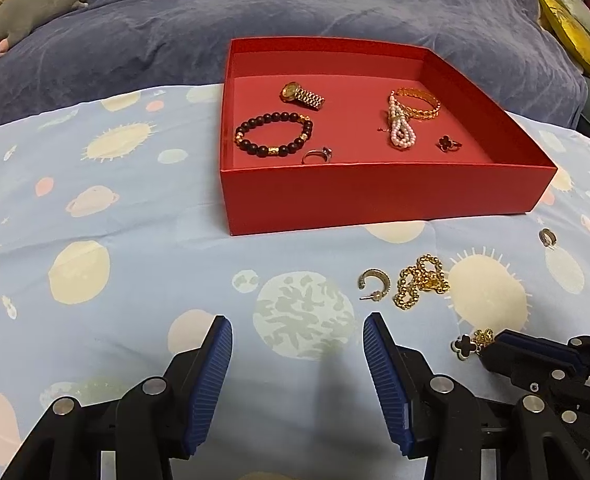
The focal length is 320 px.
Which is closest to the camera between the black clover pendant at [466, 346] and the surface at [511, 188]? the black clover pendant at [466, 346]
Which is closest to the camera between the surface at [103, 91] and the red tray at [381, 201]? the red tray at [381, 201]
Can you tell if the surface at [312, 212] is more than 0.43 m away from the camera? nope
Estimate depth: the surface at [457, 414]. ~6.3 cm
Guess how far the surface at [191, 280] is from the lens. ~16.9 cm
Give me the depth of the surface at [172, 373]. ~8.4 cm
